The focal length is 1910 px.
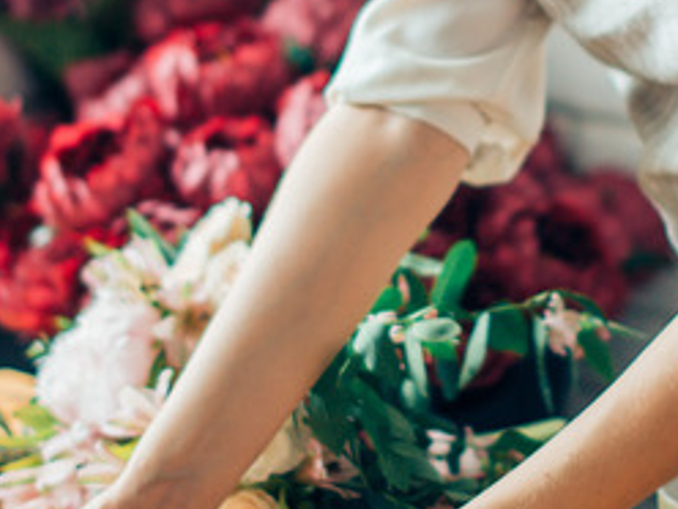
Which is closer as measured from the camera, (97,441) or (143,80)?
(97,441)

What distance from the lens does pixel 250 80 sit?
1.88m

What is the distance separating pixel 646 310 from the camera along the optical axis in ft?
6.59

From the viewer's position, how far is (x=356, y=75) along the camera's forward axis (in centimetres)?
122

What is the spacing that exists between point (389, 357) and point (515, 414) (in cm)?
57

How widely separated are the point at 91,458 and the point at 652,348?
1.23 ft

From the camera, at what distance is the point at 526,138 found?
4.13ft

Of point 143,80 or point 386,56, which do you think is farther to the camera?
point 143,80

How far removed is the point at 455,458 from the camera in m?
1.16

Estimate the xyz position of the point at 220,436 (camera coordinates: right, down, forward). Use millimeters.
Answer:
(-67, 104, 1098)

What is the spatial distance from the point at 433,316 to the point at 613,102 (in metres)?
0.93

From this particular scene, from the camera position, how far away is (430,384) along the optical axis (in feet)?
4.10

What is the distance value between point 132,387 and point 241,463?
12 centimetres

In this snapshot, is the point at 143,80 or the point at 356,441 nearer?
the point at 356,441

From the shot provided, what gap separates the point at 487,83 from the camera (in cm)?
121

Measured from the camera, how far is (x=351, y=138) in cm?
122

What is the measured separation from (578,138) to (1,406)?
0.85m

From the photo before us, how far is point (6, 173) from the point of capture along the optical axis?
1.95 meters

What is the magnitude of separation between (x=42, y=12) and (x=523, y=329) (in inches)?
41.4

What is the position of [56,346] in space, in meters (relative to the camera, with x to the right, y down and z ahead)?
(-0.18, 0.06, 1.25)

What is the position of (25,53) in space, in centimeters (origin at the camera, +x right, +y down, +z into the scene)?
(-34, -22, 212)
